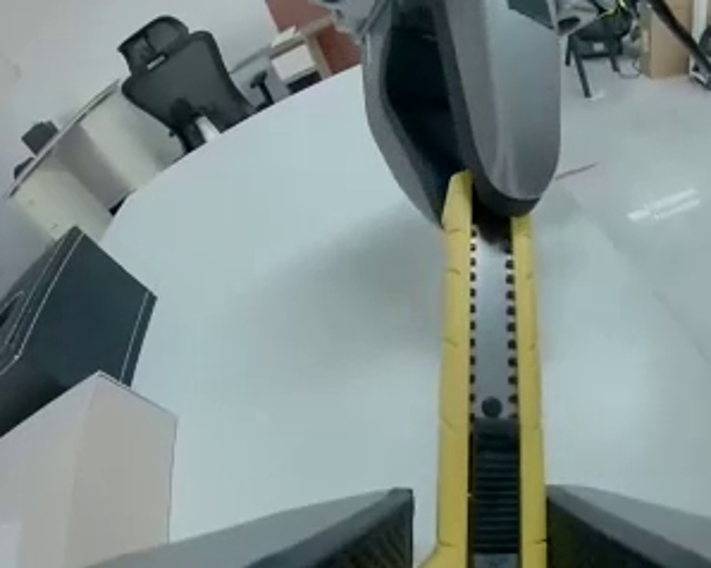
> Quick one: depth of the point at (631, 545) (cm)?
5.1 cm
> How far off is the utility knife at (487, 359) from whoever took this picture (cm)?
9.7 cm
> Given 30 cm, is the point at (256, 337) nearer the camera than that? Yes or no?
yes
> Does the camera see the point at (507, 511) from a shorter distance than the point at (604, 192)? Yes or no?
yes
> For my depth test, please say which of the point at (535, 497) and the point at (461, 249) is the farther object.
the point at (461, 249)
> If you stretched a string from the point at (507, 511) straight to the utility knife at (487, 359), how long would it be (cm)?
4.5 cm
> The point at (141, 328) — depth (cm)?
30.1 cm
